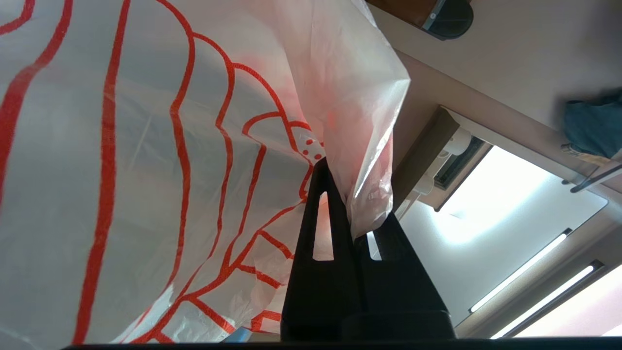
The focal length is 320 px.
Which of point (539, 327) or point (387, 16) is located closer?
point (387, 16)

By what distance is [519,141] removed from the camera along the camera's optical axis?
0.940 metres

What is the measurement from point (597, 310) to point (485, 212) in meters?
0.455

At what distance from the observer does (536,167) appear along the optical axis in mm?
980

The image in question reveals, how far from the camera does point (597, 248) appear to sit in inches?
39.14

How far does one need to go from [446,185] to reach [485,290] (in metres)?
0.552

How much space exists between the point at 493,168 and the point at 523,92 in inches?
9.81

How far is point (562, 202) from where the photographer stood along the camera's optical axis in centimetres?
102.5

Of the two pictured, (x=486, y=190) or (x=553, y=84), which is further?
(x=486, y=190)

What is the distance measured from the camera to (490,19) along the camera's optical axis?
79.5 cm

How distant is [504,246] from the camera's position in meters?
1.160

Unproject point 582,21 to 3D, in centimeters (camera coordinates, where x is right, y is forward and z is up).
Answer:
(64.8, 76.5, 37.6)

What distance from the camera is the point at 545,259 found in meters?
1.096

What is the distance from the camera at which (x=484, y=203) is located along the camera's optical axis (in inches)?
42.65

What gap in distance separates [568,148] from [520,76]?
0.258 m

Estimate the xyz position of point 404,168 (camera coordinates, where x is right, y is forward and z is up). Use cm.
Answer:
(30.0, 102.7, 3.3)

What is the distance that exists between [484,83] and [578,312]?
0.833 meters

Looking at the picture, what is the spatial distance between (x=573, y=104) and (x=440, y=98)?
1.103ft

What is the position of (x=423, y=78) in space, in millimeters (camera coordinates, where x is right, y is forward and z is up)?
(318, 899, 282)

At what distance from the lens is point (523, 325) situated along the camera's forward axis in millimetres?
1148

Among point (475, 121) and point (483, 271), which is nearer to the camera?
point (475, 121)
